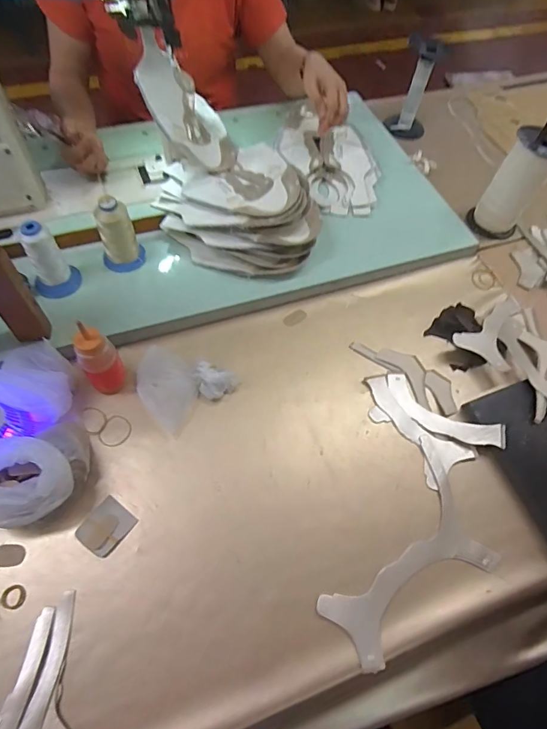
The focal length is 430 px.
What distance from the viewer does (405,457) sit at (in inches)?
24.05

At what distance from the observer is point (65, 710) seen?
438 millimetres

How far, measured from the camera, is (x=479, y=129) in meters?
1.08

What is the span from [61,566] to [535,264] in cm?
94.1

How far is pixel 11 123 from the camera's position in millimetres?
670

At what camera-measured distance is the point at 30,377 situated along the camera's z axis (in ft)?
1.87

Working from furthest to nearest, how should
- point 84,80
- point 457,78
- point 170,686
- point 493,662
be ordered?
1. point 457,78
2. point 84,80
3. point 493,662
4. point 170,686

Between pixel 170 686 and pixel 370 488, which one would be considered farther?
pixel 370 488

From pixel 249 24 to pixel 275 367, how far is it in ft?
2.57

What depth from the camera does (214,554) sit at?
531mm

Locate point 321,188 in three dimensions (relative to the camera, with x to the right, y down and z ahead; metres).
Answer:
(0.095, -0.344, 0.864)

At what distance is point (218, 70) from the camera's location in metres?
0.99

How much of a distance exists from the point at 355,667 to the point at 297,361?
1.366 feet

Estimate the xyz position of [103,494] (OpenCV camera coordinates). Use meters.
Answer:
(-0.224, 0.173, 0.557)

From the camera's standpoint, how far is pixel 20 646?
46.8 cm

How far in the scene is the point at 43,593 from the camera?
1.635 ft

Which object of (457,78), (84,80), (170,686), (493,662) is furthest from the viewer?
(457,78)

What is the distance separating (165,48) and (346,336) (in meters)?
0.53

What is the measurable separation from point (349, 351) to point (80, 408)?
16.51 inches

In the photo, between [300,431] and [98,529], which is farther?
[300,431]

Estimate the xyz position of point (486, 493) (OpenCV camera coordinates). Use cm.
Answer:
(29.8, 18.1, 58.8)

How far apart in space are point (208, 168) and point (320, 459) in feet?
1.83

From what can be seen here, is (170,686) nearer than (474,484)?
Yes
